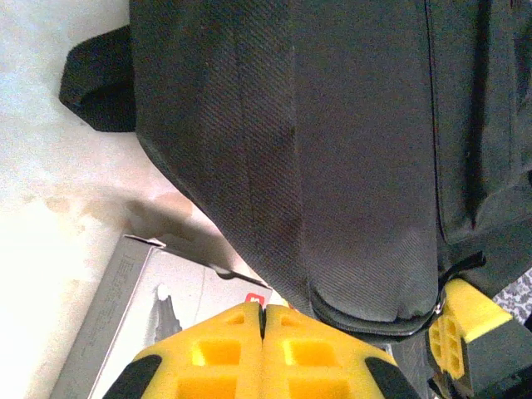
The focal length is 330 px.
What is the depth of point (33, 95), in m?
0.139
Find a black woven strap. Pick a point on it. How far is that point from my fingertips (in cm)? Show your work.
Where the fingertips would meet: at (263, 321), depth ≈ 9.4 cm
Black woven strap: at (110, 107), depth ≈ 14.6 cm
Forward = object depth - fingertip depth = 14.6 - 9.4 = 5.2 cm
Right of the fingertips ≈ -6.8 cm
Down from the fingertips ≈ -7.7 cm
Distance = √(forward² + right² + down²) = √(5.2² + (-6.8)² + (-7.7)²) = 11.5 cm
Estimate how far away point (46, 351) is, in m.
0.148
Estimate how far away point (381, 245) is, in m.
0.151
